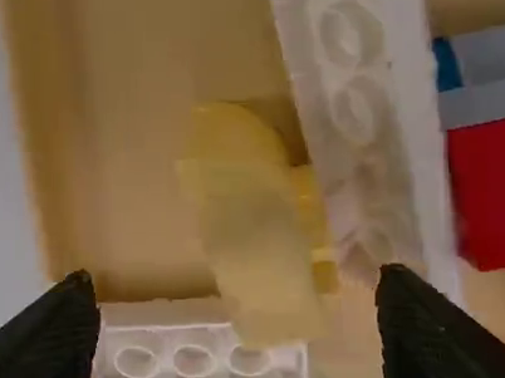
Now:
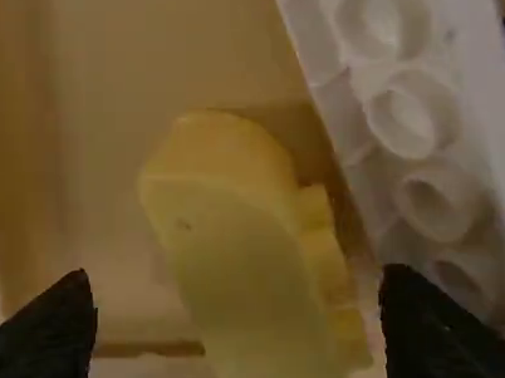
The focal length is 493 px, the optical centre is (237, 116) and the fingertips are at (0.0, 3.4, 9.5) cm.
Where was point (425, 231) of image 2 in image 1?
[361, 198]
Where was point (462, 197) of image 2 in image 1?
[388, 176]
